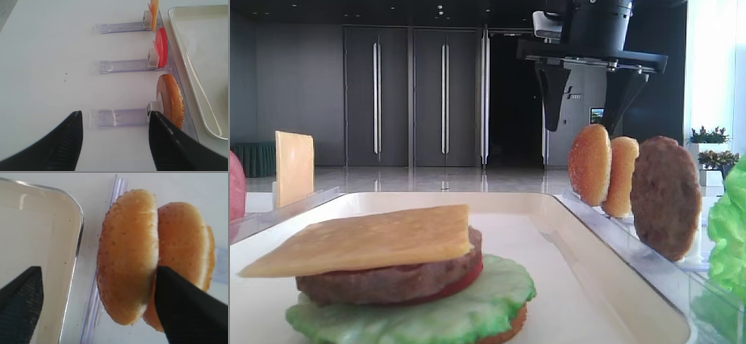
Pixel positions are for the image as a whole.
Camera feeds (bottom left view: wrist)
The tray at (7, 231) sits 139 millimetres from the gripper's fingertips.
